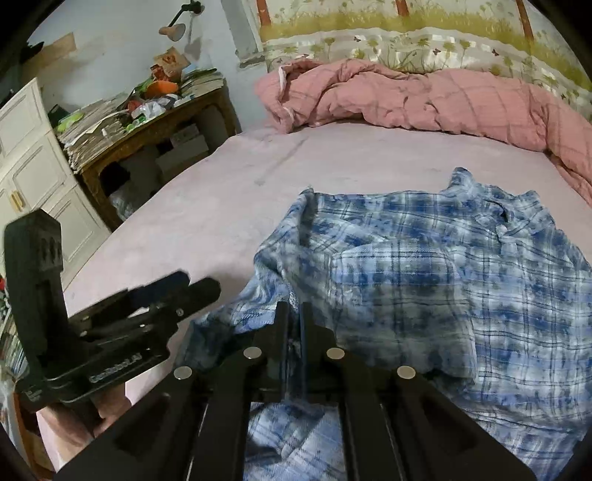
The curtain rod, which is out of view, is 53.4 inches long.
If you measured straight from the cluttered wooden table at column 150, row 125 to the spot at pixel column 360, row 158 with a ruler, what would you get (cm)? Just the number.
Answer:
94.7
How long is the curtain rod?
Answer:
The curtain rod is 53.4 inches long.
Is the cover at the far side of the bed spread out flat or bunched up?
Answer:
It is bunched up.
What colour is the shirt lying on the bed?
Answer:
The shirt is blue and white.
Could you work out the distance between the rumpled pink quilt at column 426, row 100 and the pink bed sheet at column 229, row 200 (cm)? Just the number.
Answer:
54.5
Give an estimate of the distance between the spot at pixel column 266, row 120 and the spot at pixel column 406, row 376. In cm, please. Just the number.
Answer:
94.6
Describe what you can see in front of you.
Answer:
A checked garment lies on a bed, with a bunched-up cover near the far side and a patterned curtain behind it. To the left are a wooden desk piled with papers and other items, a pale cabinet and a wall lamp. Black gripper parts are in the foreground, and a hand is partly visible at the lower left.
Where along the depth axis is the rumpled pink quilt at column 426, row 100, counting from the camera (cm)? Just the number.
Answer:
42.1
